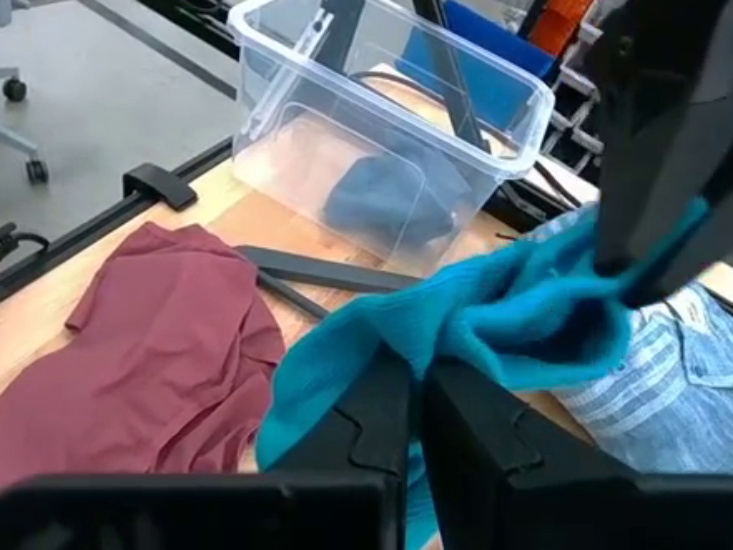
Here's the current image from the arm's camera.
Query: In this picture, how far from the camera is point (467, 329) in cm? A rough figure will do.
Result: 10 centimeters
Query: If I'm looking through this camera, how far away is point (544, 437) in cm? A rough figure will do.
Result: 7 centimeters
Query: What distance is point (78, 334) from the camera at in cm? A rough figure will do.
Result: 35 centimeters
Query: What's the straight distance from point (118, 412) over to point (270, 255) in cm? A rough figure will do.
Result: 18 centimeters
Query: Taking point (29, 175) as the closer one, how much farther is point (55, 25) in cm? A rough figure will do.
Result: 53 centimeters
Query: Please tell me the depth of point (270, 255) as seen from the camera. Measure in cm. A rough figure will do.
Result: 44 centimeters
